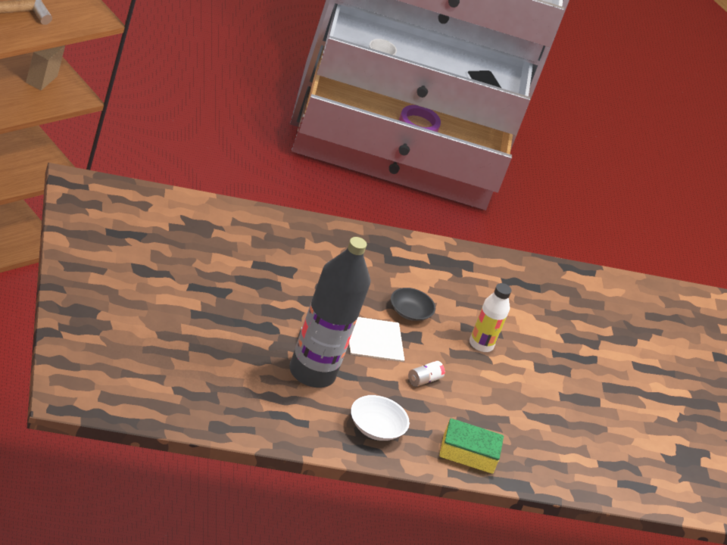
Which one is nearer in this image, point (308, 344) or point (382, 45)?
point (308, 344)

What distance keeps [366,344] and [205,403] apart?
37.9 centimetres

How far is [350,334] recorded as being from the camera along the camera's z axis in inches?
193.08

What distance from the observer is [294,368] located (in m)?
4.962

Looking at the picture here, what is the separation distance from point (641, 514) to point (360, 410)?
539 mm

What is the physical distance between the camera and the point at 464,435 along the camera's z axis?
16.111 ft

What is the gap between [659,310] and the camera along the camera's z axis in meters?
5.408

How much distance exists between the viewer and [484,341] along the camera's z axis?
202.74 inches

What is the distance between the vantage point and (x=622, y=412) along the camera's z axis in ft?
16.867

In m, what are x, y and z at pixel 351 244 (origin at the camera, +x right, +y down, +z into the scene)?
(-0.020, -0.049, 4.794)

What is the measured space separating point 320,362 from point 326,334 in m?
0.066

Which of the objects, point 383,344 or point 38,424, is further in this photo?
point 383,344

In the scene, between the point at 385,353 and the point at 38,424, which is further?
the point at 385,353

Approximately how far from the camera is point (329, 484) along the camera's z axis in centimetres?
605.7

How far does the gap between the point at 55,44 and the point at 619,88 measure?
2159mm

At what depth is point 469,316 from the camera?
5.233 meters

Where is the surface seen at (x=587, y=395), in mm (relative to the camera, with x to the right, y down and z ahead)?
(418, 230, 5152)
